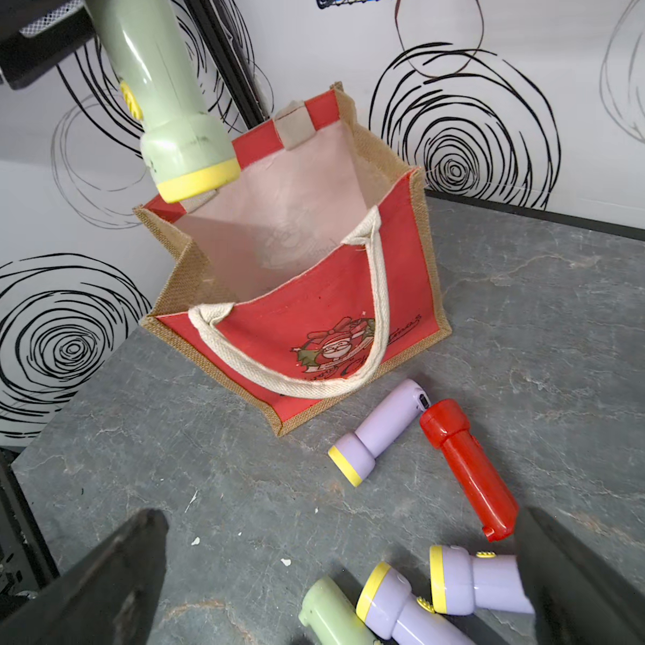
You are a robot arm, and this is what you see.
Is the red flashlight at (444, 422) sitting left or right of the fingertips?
That's right.

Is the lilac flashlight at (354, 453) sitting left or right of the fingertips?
That's right.

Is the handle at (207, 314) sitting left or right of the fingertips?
That's left.

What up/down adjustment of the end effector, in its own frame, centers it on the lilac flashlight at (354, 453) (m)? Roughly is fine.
You'd move 0.19 m down.

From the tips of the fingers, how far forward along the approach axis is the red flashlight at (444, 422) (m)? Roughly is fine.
The red flashlight at (444, 422) is 0.22 m ahead.

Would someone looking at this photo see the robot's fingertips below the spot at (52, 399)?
Yes.

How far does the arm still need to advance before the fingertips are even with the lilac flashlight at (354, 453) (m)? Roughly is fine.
Still 0.21 m.

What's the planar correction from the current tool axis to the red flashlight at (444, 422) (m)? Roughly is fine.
Shift 0.10 m right and 0.16 m down.

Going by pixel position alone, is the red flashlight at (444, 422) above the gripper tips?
Yes.

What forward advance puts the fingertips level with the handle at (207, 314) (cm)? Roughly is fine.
Still 17 cm.

